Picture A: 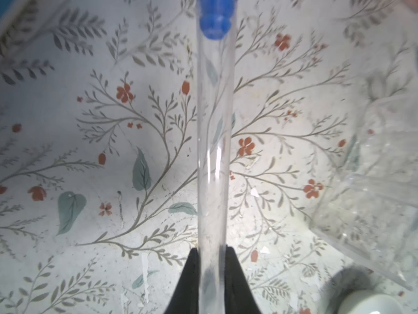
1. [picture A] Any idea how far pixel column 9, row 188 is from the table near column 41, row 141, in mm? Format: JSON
{"answer_mm": 40}
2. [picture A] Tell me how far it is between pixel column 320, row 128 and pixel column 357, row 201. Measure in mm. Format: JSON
{"answer_mm": 77}
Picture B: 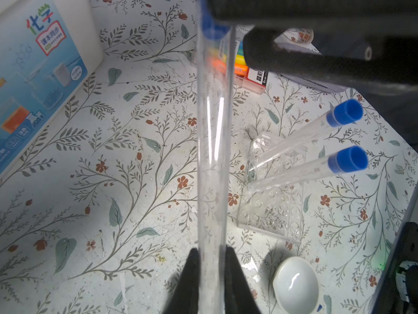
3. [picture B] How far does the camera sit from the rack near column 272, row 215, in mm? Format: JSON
{"answer_mm": 263}
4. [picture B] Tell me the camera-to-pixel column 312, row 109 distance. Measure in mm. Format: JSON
{"answer_mm": 340}
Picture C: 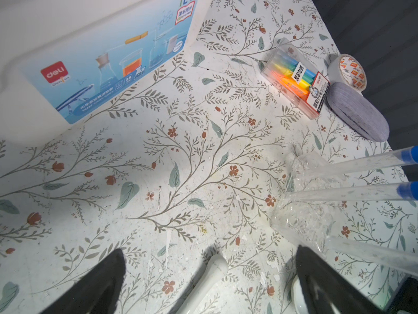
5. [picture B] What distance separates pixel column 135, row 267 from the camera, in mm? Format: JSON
{"answer_mm": 209}
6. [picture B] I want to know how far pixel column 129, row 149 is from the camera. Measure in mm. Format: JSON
{"answer_mm": 244}
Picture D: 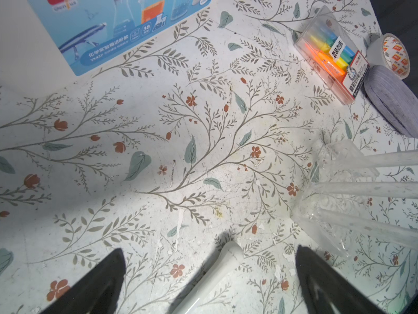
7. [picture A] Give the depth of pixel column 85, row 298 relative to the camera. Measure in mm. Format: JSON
{"answer_mm": 145}
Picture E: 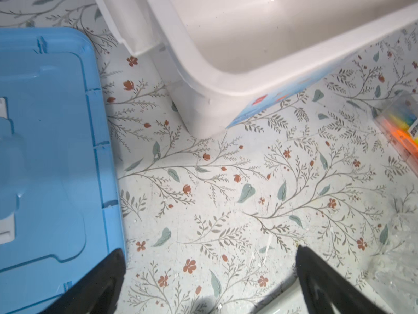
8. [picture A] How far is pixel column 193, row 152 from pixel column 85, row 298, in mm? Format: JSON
{"answer_mm": 142}
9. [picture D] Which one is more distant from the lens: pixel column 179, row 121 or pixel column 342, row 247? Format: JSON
{"answer": "pixel column 342, row 247"}
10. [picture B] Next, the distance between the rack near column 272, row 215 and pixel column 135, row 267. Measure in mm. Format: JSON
{"answer_mm": 194}
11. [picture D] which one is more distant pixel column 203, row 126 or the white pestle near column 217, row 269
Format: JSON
{"answer": "pixel column 203, row 126"}
